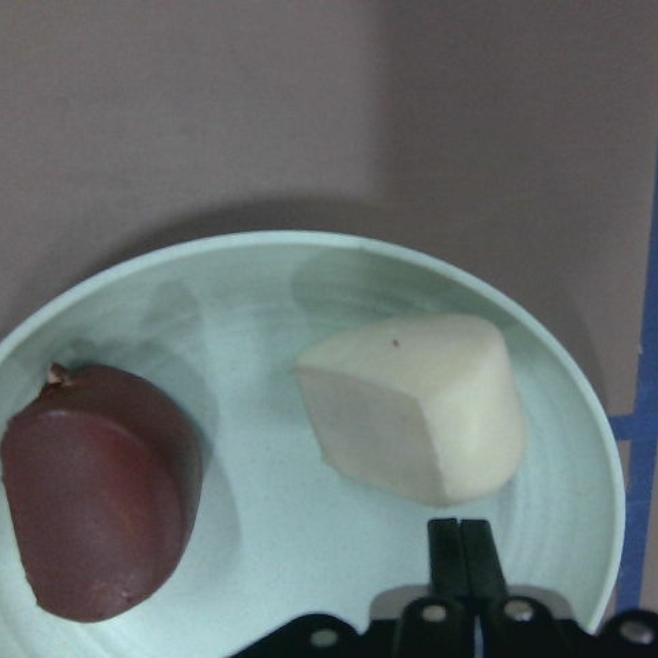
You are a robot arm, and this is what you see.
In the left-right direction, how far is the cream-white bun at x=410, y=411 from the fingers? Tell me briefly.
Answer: From here, 0.5 inches left.
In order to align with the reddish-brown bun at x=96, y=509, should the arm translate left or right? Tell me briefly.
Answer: Left, judging by the image.
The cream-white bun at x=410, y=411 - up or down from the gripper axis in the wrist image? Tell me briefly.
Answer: Move the hand up.
